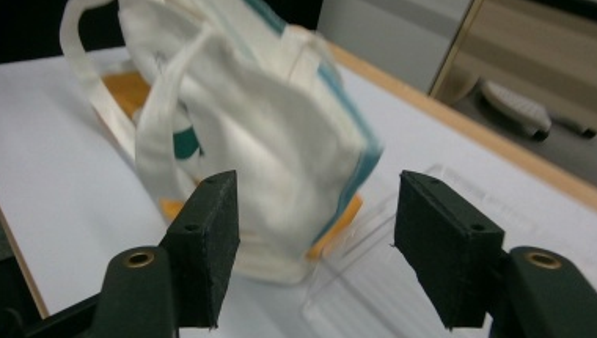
### Let me know the depth of the spot at 242,134.
(A) 19.9 cm
(B) 10.4 cm
(A)

### Let me know the depth of the spot at 501,90.
(A) 179.2 cm
(B) 253.1 cm
(A)

### Let me know the depth of the spot at 223,315.
(A) 13.2 cm
(B) 7.1 cm
(C) 24.8 cm
(C)

### Let me know the depth of the spot at 476,286.
(A) 2.0 cm
(B) 1.1 cm
(C) 7.4 cm
(D) 3.9 cm
(C)

### Let me know the depth of the spot at 589,124.
(A) 251.4 cm
(B) 528.9 cm
(C) 56.8 cm
(D) 119.5 cm
(D)

